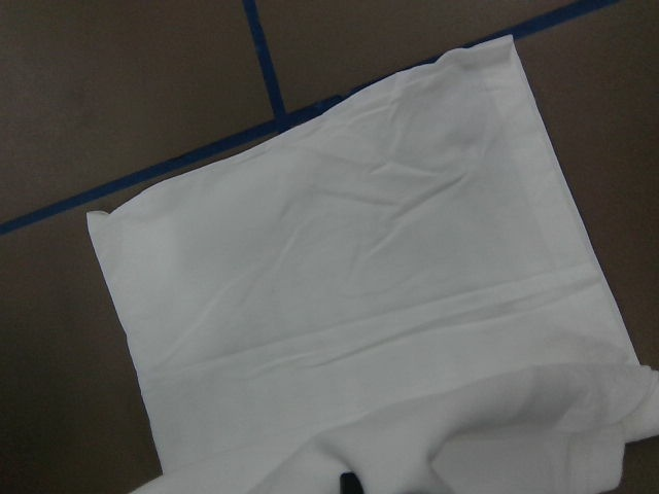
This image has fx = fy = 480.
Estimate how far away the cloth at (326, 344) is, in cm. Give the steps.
True size ≈ 34.8 cm
Opposite edges: (151, 419), (585, 236)
Apparent size = √((585 − 151)² + (419 − 236)²) = 471 px
Distance from the camera = focal length × true size ÷ apparent size = 480 × 34.8 ÷ 471 = 35.5 cm
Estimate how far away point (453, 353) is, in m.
0.32
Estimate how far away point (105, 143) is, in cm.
40.8
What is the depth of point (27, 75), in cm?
43.6
